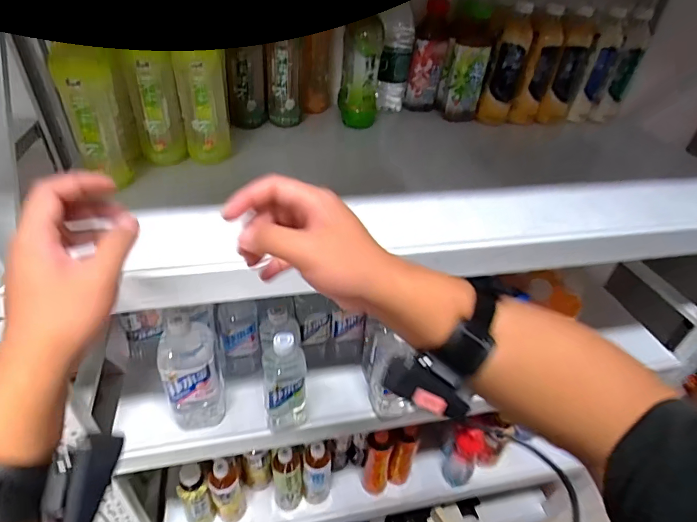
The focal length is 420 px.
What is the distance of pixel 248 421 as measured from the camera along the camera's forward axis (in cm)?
72.4

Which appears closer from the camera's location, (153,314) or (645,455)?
(645,455)

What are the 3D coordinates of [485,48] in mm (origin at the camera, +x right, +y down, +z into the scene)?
(255, -398, 786)

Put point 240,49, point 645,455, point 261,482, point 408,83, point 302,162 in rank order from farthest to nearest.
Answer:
point 261,482 → point 408,83 → point 302,162 → point 240,49 → point 645,455

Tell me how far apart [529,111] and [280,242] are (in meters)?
0.79

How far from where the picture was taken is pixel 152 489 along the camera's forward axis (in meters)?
1.31

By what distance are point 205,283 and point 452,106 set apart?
0.63 metres

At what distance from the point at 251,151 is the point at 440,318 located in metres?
0.56

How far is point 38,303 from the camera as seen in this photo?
0.28 meters

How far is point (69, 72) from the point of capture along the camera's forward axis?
467mm

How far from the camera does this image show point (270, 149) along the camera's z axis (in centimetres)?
76.4

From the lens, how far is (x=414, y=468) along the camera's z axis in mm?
1063

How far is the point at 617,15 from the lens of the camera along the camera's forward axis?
772 millimetres

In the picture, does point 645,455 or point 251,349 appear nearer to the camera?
point 645,455

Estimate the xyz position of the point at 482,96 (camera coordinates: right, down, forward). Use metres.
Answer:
(0.266, -0.327, 0.838)

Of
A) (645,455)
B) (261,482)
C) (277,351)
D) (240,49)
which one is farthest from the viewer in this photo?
(261,482)

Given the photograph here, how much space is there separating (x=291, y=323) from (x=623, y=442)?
49.2 cm

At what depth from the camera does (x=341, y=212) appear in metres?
0.32

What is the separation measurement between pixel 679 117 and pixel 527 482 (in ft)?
4.12

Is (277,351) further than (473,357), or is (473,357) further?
(277,351)

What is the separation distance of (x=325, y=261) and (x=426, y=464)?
0.96m

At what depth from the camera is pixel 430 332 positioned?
0.32m

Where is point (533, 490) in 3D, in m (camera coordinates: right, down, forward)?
(0.664, 0.829, 1.532)
